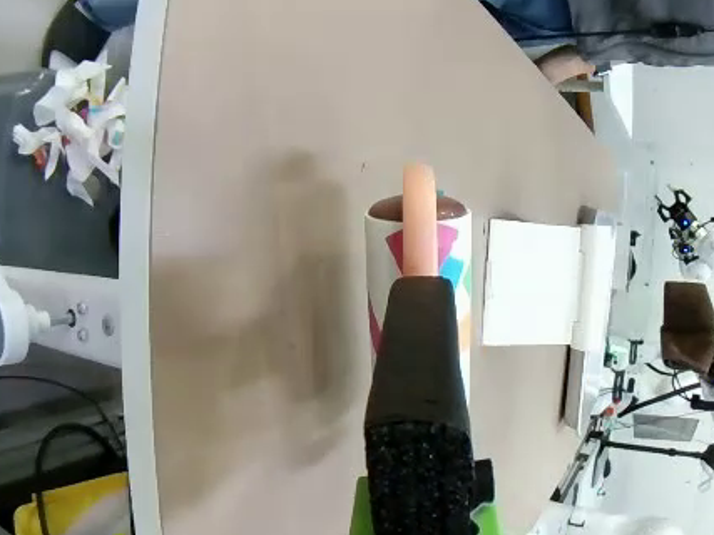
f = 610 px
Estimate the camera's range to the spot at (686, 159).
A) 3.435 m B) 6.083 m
A) 3.435 m
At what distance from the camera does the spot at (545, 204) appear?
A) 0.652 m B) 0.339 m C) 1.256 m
A) 0.652 m
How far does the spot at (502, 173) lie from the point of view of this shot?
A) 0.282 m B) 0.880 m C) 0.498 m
C) 0.498 m
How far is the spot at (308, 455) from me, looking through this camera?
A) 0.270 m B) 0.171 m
A) 0.270 m
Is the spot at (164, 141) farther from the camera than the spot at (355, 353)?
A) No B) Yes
A) No
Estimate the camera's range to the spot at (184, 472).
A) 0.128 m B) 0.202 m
B) 0.202 m
